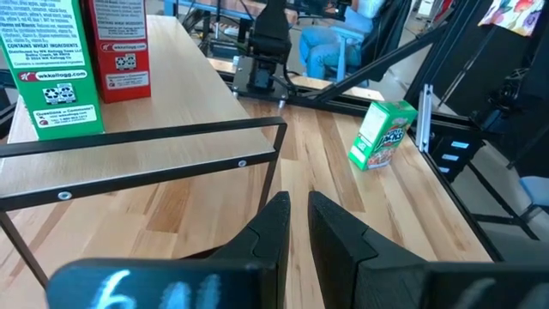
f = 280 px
**Say which is more distant from the camera: pixel x=283, y=197 or pixel x=205, y=238.**
Pixel x=205, y=238.

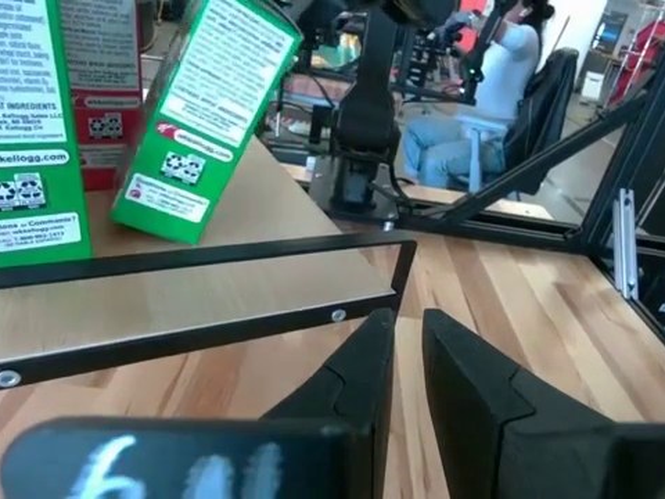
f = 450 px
**Say which is more distant from the camera: pixel x=2, y=397 or pixel x=130, y=266.**
Pixel x=2, y=397.

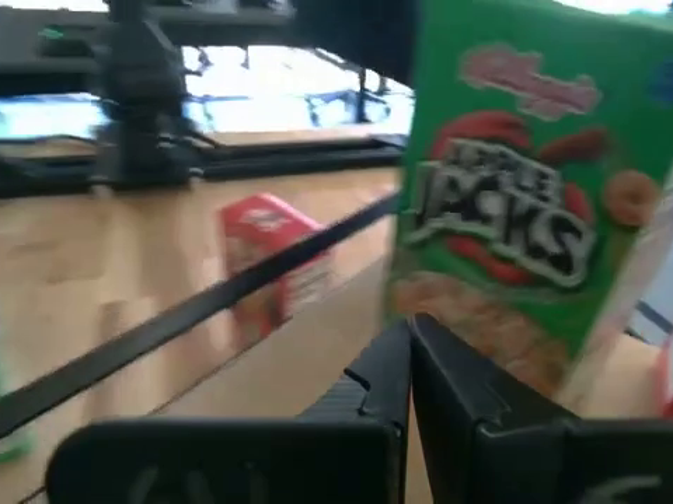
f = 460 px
**Say which is more distant from the camera: pixel x=590, y=49 or pixel x=288, y=403.**
Pixel x=288, y=403.

